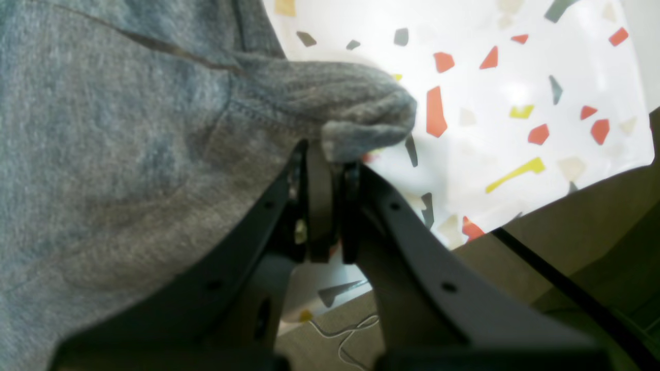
Query: Where in the image can you see the t-shirt?
Result: 129,135
Query: What distance is the table located at 516,77 from the camera at?
Result: 11.9 centimetres
